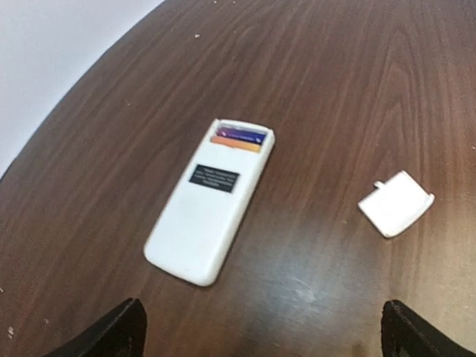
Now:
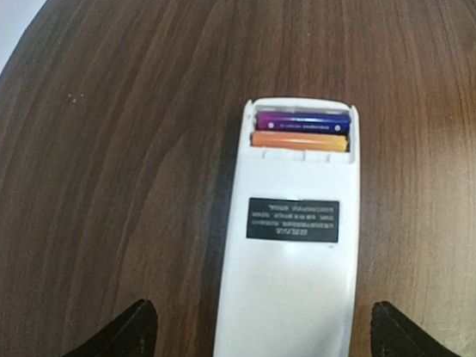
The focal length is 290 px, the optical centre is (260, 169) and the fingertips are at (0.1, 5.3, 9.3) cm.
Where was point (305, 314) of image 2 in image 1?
[201, 227]
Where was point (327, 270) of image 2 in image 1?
[221, 206]
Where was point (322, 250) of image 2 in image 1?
[222, 195]
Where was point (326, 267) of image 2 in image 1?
[220, 204]
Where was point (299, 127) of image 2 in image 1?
[237, 137]
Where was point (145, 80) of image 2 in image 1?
[172, 102]
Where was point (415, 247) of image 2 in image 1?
[289, 219]
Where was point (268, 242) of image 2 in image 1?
[197, 185]
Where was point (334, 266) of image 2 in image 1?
[225, 205]
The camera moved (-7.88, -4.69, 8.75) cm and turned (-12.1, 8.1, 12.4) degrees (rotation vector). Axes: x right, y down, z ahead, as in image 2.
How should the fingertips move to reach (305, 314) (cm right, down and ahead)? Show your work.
Same point in image 1: (201, 227)
Lens distortion: noticeable, but triangulation still works here
Without the rotation = (201, 227) rotated by (12.1, -8.1, -12.4) degrees = (167, 182)
Shift in x = 167 - 305 = -138 px
Pixels from centre = 167 - 260 = -93 px
Depth = (focal length * move right - pixels from centre * move ahead) / shift = (290 * (-7.88) - (-93) * 8.75) / (-138) = (-2285.2 - (-813.75)) / (-138) = -1471.45 / (-138) = 10.7 cm
Right of the camera ~ 1.9 cm
Down from the camera ~ 5.9 cm
From the fingertips = (right, down, depth) - fingertips = (1.9, 5.9, 10.7) - (0.1, 5.3, 9.3) = (1.8, 0.6, 1.4) cm
Is that point where the fingertips would close? maybe
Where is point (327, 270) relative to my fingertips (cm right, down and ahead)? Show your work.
Same point in image 1: (221, 206)
Lens distortion: small
Without the rotation = (221, 206) rotated by (12.1, -8.1, -12.4) degrees = (181, 157)
Shift in x = 181 - 327 = -146 px
Pixels from centre = 181 - 260 = -79 px
Depth = (focal length * move right - pixels from centre * move ahead) / shift = (290 * (-7.88) - (-79) * 8.75) / (-146) = (-2285.2 - (-691.25)) / (-146) = -1593.95 / (-146) = 10.9 cm
Right of the camera ~ 2.7 cm
Down from the camera ~ 4.1 cm
From the fingertips = (right, down, depth) - fingertips = (2.7, 4.1, 10.9) - (0.1, 5.3, 9.3) = (2.6, -1.2, 1.6) cm
Is that point where the fingertips would close? no
